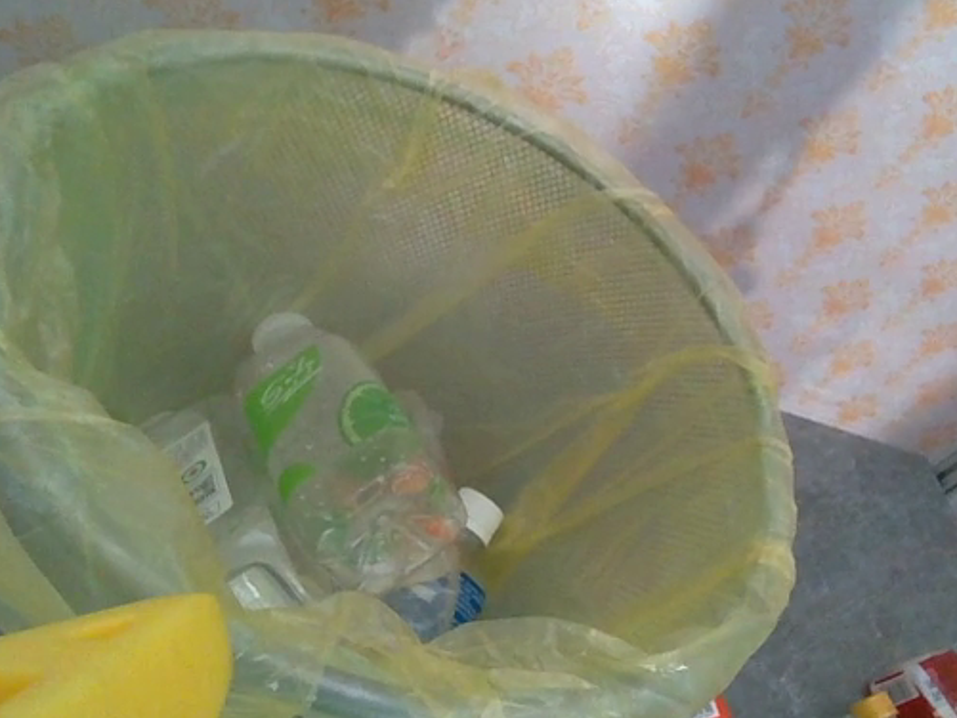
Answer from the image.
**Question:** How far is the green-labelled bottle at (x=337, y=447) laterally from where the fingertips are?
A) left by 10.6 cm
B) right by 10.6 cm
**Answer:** A)

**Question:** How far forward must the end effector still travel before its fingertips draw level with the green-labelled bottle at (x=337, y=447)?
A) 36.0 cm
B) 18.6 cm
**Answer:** B)

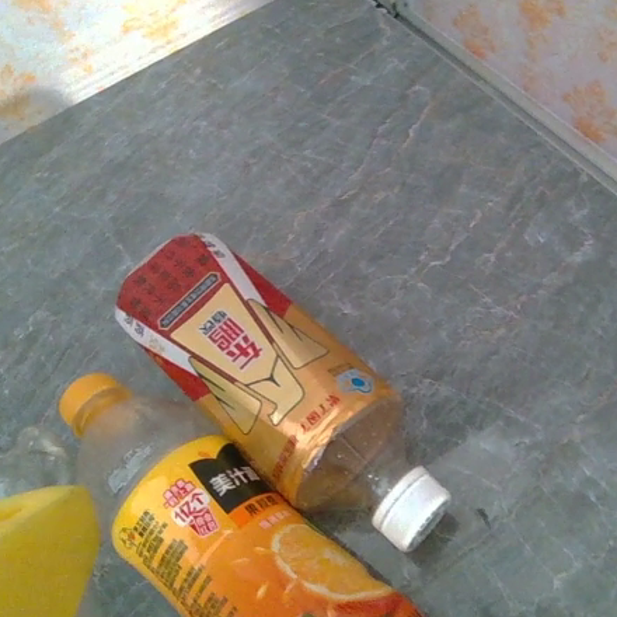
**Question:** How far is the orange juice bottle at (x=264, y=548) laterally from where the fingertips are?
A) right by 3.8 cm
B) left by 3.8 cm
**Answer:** B)

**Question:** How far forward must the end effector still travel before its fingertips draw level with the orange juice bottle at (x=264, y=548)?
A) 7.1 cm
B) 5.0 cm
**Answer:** A)

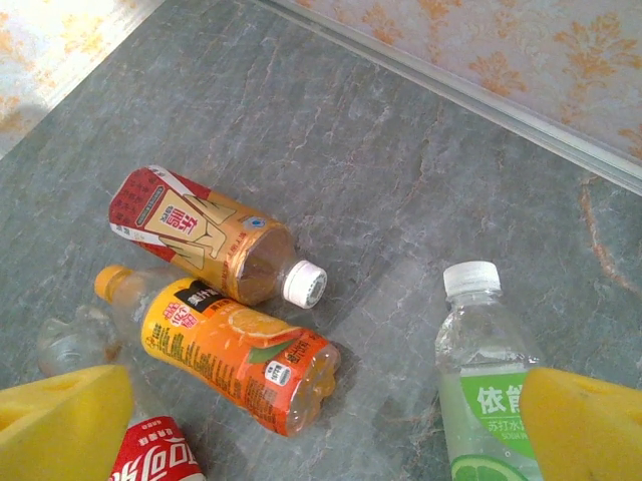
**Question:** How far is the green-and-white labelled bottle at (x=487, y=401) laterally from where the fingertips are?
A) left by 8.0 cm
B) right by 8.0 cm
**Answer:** B)

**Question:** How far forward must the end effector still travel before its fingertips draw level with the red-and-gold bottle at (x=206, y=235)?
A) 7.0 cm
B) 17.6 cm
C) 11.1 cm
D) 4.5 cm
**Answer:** B)

